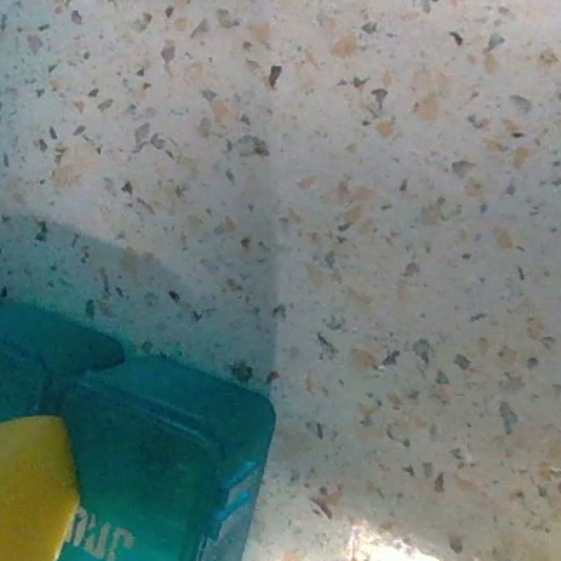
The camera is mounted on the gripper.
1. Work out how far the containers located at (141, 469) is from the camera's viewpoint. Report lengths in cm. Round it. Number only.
9
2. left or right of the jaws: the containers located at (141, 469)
left
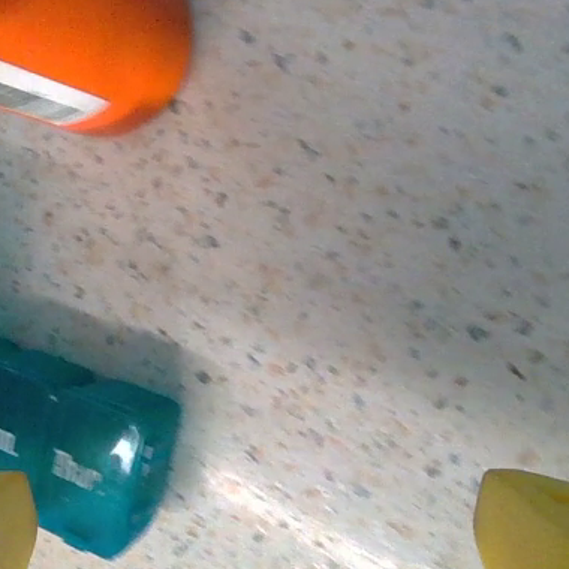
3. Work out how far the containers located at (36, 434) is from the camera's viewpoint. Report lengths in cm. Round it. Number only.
15
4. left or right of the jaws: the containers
left
